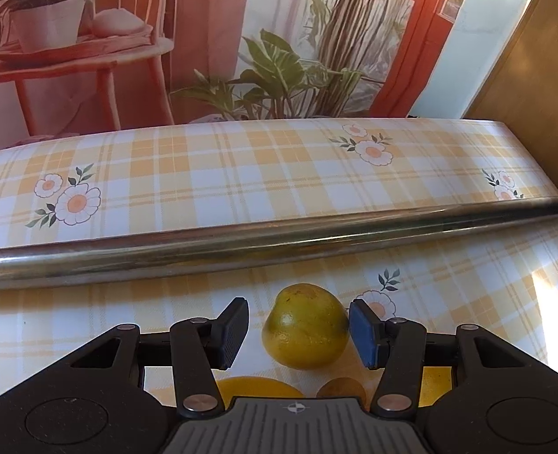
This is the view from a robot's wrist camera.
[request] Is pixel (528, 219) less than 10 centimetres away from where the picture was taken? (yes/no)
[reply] No
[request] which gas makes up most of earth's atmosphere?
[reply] nitrogen
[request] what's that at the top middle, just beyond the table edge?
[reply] It's a leafy green plant.
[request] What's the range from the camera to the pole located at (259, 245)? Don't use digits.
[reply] Twenty centimetres
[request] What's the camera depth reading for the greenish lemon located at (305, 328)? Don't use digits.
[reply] Fifteen centimetres
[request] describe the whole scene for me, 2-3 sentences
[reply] A black gripper reaches in from the bottom of the view, with a round yellow-green fruit near its fingertips and more yellow items and a small brown round one below. They're over a pale yellow floral tablecloth, with a shiny metal pole running across it. Behind the table there's a leafy green plant and some red furniture.
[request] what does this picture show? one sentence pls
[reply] A black gripper near a round yellow-green fruit on a table with a flowery cloth and a metal pole across it.
